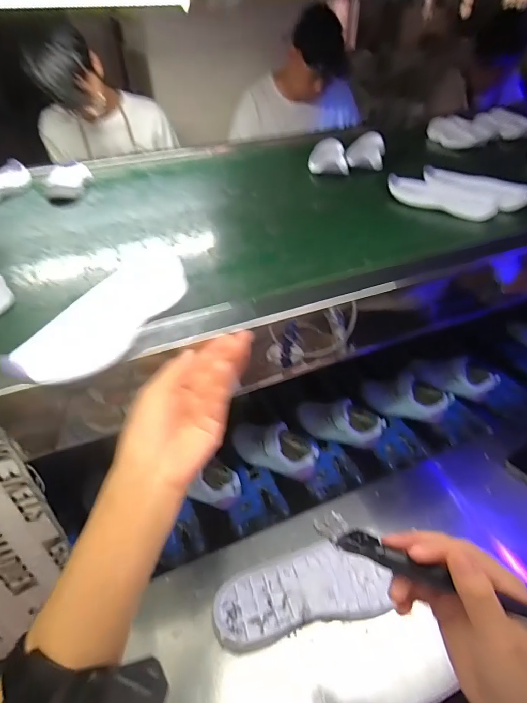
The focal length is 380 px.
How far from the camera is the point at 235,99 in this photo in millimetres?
1494

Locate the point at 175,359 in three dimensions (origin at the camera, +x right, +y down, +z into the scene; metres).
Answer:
(-0.076, 0.007, 0.332)

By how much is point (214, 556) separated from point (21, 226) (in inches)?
22.65

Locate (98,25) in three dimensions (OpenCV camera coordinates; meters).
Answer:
(-0.804, -1.590, 1.861)

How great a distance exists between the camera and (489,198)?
0.56 m

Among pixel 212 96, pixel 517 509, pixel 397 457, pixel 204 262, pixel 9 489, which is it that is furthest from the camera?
pixel 212 96

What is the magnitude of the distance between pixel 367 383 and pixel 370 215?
37.9 centimetres

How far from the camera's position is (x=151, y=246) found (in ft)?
1.73

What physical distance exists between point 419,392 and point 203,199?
20.79 inches

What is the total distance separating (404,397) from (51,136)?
1.42m

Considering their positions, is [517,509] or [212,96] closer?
[517,509]

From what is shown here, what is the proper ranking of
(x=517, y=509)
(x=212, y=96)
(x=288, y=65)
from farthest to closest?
1. (x=212, y=96)
2. (x=288, y=65)
3. (x=517, y=509)

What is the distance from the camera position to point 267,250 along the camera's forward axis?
50.6 cm

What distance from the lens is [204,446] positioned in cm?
29.3

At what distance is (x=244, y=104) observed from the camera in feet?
4.94

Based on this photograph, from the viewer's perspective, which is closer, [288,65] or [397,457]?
[397,457]

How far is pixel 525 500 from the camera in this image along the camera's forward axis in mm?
576

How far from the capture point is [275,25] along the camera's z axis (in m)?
1.31

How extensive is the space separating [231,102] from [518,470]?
156.3 centimetres

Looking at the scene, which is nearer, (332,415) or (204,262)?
(204,262)

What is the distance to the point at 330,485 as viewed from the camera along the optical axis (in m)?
0.65

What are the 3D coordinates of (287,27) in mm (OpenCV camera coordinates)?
(83, -1114, 1314)

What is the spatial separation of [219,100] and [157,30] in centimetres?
29.2
